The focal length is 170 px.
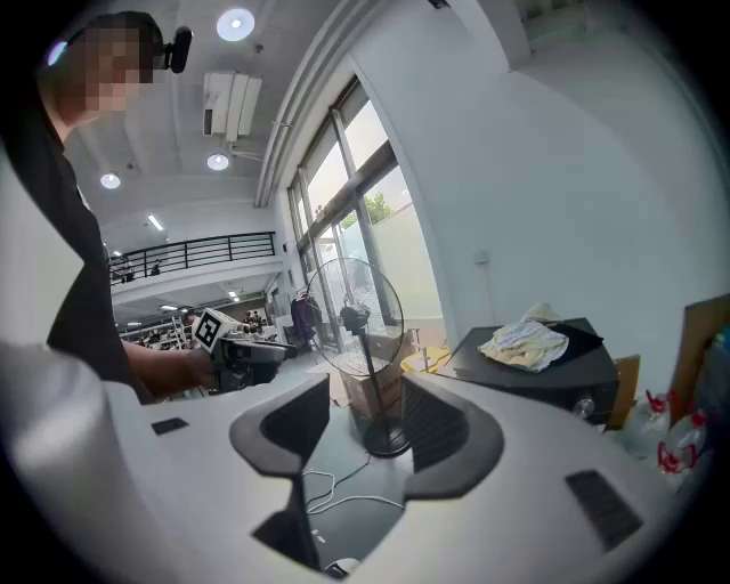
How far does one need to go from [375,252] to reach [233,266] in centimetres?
407.0

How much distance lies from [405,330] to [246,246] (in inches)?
188.64

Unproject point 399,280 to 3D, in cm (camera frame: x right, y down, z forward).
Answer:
(43.5, -11.9, 201.0)

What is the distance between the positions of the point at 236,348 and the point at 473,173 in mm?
1435

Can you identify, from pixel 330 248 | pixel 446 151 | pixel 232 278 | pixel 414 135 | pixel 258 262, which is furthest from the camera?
pixel 258 262

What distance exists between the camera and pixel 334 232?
9.173 feet

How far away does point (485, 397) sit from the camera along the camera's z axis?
0.060m

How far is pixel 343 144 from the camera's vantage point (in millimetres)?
2158

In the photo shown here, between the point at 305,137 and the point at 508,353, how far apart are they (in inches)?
167.80

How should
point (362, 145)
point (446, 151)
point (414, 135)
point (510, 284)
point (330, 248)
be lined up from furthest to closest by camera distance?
point (330, 248) > point (362, 145) > point (414, 135) > point (446, 151) > point (510, 284)

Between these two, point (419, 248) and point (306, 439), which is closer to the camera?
point (306, 439)

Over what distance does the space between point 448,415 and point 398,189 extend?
6.836 feet

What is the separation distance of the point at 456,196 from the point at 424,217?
28.7 centimetres

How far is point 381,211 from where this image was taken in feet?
6.588

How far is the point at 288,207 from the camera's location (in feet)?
13.428

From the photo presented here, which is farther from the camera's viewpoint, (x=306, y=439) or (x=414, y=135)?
(x=414, y=135)

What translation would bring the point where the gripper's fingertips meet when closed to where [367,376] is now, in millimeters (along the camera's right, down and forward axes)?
(46, 682, 1249)

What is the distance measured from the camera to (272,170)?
3.347 m

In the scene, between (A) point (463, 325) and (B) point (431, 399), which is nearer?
(B) point (431, 399)

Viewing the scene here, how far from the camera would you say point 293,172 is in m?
3.587

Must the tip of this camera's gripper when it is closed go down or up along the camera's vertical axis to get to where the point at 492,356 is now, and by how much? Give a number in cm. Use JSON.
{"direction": "down", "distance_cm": 18.3}

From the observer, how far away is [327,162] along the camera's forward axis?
8.744 feet

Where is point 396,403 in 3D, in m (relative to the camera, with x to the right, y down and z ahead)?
(0.324, 1.110, 1.487)

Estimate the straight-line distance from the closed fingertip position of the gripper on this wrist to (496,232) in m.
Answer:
1.212

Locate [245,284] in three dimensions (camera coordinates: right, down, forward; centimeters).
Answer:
(-374.5, -17.3, 485.1)

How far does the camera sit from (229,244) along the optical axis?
3943 millimetres

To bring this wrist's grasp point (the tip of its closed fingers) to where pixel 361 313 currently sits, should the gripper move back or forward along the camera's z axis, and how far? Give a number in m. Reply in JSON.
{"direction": "forward", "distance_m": 0.985}
